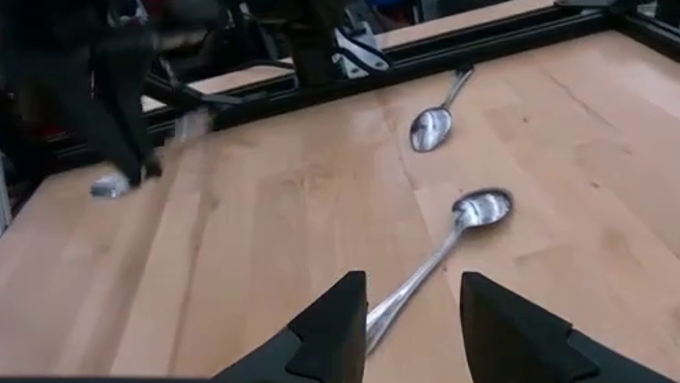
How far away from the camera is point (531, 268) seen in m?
0.28

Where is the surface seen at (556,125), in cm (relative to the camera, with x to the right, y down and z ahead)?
(19.7, -6.1, 39.0)

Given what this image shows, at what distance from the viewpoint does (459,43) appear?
556mm

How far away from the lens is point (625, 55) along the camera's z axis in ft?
1.50

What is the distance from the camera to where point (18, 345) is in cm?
34.2

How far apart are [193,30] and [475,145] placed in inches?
9.71

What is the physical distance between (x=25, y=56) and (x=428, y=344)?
27.0cm

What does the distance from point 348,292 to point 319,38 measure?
0.46 m

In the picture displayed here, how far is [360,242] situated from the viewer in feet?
1.10

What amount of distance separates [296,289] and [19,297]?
25.1 cm

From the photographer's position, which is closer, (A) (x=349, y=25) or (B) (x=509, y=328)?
(B) (x=509, y=328)

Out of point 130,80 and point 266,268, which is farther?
point 266,268

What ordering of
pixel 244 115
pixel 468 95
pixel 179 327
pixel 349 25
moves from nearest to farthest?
pixel 179 327 < pixel 468 95 < pixel 244 115 < pixel 349 25

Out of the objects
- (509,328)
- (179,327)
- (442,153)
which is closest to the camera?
(509,328)

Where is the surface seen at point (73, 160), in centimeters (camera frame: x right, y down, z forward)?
(-32.3, -3.7, 56.2)

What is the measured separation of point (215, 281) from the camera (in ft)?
1.12

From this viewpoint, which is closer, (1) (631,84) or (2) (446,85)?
(1) (631,84)

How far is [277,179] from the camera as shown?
43.3cm

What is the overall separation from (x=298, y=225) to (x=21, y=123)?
1.246 ft

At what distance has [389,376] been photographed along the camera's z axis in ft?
0.80

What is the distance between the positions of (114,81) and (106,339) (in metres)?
0.18

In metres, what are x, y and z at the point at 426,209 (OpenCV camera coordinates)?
(0.068, 0.015, 0.345)

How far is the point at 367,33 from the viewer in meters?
0.61
